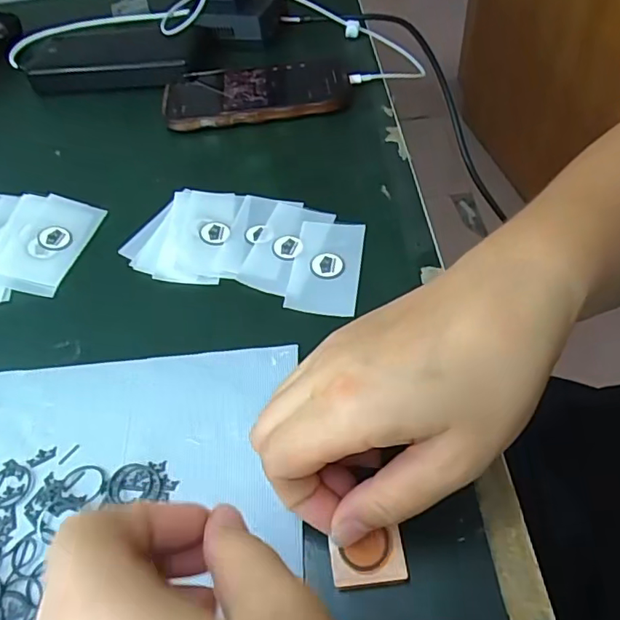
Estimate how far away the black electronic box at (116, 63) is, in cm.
50.4
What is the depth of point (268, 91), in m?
0.444
